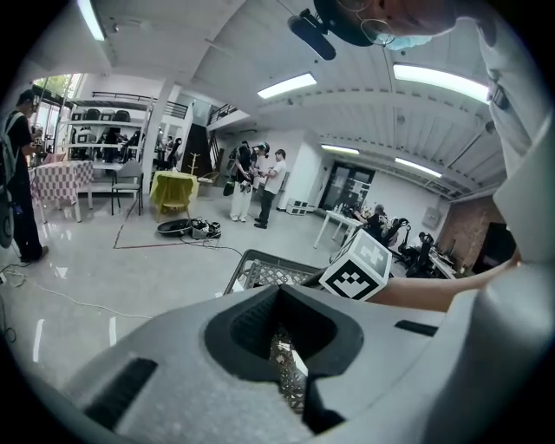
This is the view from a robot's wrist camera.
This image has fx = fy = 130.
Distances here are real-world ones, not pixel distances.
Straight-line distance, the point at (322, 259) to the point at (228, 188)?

2.14 metres

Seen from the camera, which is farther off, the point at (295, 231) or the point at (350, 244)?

the point at (295, 231)

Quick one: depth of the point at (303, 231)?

3.17 metres

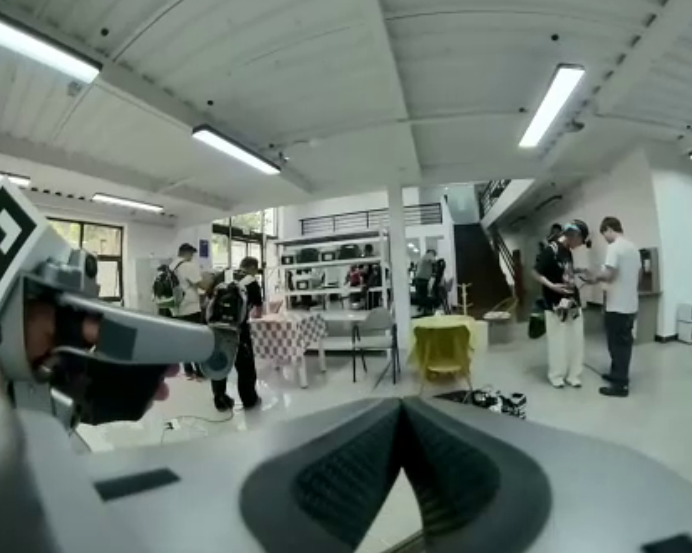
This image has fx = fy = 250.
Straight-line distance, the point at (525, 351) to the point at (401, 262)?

2.25 metres

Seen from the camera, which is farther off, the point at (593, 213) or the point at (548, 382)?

the point at (593, 213)

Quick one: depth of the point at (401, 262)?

3.88 metres

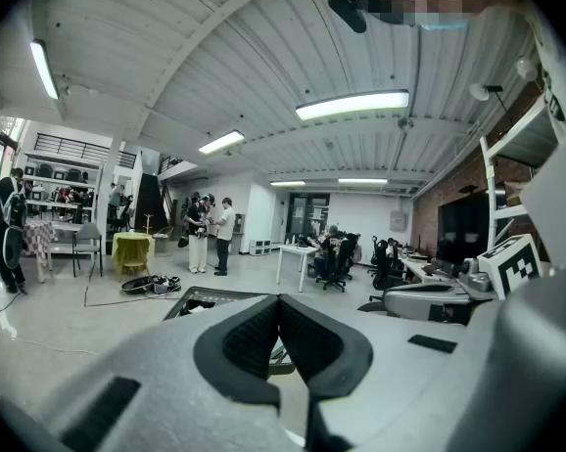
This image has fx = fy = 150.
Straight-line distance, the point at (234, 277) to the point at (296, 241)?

1.54 metres

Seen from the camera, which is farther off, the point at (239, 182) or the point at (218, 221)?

the point at (239, 182)

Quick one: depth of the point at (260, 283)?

2.75 metres

